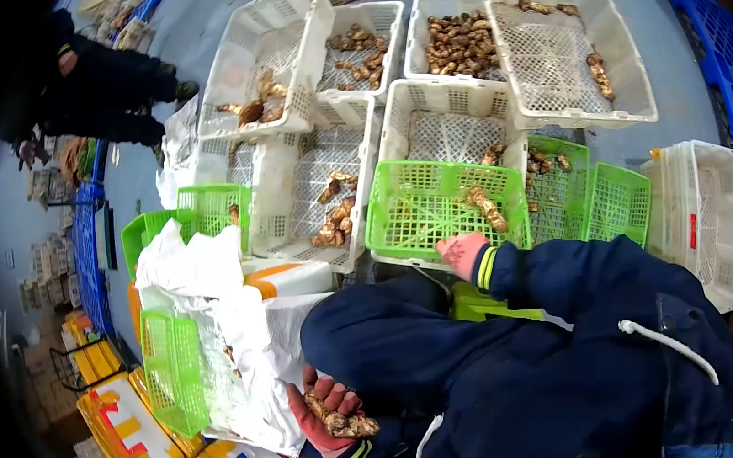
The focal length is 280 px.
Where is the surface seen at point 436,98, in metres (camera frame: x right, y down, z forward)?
(0.183, -0.368, 0.707)

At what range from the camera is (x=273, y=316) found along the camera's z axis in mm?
473

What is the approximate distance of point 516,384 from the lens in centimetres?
22.0

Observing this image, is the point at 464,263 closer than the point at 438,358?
No

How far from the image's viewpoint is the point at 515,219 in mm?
591

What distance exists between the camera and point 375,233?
0.664m

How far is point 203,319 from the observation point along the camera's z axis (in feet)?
2.058

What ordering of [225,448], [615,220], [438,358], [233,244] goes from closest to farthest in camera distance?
[438,358], [233,244], [615,220], [225,448]

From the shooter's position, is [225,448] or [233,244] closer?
[233,244]

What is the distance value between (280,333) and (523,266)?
438mm

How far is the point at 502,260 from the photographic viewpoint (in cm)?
40.0

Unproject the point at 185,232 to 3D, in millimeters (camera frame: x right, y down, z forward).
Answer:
(-655, 2, 859)

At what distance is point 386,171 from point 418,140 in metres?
0.221

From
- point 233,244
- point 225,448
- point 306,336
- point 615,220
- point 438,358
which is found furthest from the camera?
point 225,448

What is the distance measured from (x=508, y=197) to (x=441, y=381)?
19.12 inches

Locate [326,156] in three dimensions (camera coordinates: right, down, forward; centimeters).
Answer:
(-13.3, -23.6, 89.7)

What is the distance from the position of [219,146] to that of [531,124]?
1.076m

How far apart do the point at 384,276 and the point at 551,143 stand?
60.3 cm

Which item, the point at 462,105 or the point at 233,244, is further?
the point at 462,105

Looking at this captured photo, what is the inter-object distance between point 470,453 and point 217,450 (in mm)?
1053

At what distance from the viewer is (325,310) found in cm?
43.8

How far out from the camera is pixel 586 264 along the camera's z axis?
0.288 metres

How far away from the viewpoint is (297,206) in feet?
3.081
